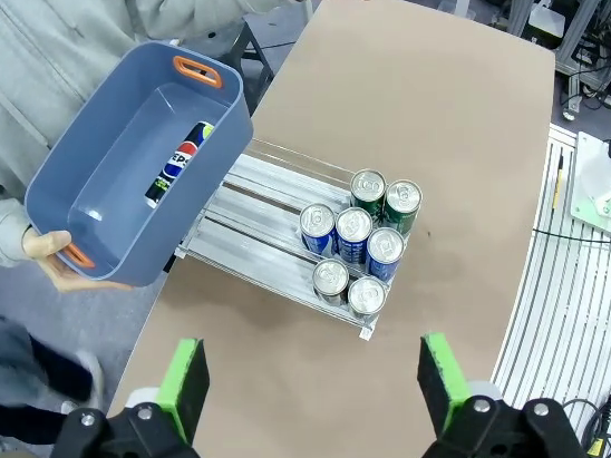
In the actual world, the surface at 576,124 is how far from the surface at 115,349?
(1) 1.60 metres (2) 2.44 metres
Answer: 2
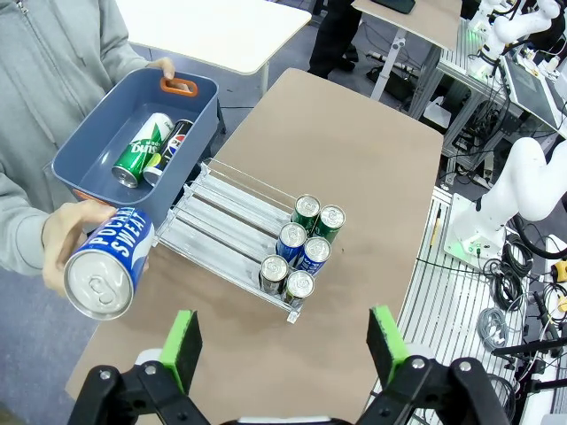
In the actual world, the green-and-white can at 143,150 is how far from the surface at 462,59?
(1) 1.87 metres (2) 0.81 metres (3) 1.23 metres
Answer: 1
